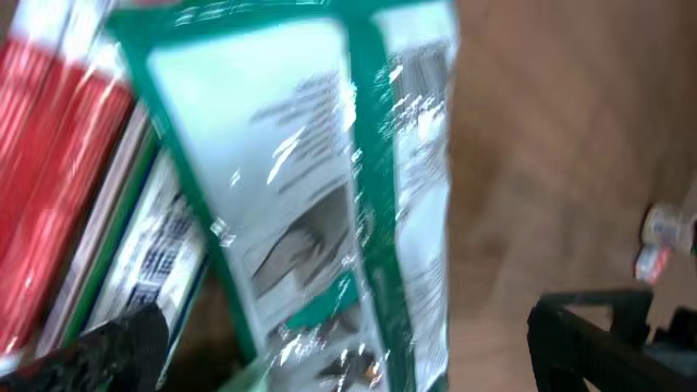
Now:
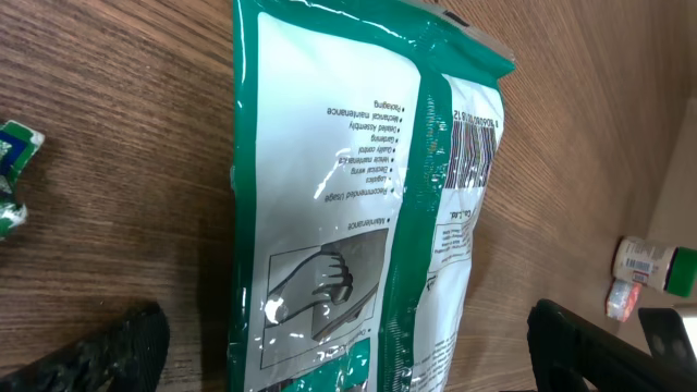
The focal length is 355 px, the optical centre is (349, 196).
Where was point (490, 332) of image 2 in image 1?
[523, 272]
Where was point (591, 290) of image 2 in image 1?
[619, 251]
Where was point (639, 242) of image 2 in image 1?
[668, 209]
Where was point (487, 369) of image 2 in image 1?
[520, 303]
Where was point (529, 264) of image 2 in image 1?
[558, 218]
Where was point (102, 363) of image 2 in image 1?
on the gripper
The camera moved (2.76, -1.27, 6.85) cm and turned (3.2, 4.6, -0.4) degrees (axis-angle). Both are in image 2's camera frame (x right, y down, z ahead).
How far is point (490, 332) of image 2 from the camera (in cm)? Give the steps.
In image 1: (523, 272)
Lens distortion: small
Without the rotation = (523, 272) rotated by (-3.2, -4.6, 0.4) degrees = (490, 291)
Shift in y = 291 - 332 = -41 px
Pixels from centre = 291 - 196 = 95 px
Depth = (focal length * move down - pixels from centre * move ahead) / shift = (355 * (-1.27) - 95 * 6.85) / (-41) = (-450.85 - 650.75) / (-41) = -1101.6 / (-41) = 26.9 cm
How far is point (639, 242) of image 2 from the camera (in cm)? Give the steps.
In image 1: (668, 209)
Lens distortion: small
Without the rotation = (668, 209) rotated by (-3.2, -4.6, 0.4) degrees = (621, 229)
Shift in x = 621 - 639 = -18 px
Pixels from centre = 621 - 349 = 272 px
Depth = (focal length * move right - pixels from centre * move ahead) / shift = (355 * 2.76 - 272 * 6.85) / (-18) = (979.8 - 1863.2) / (-18) = -883.4 / (-18) = 49.1 cm
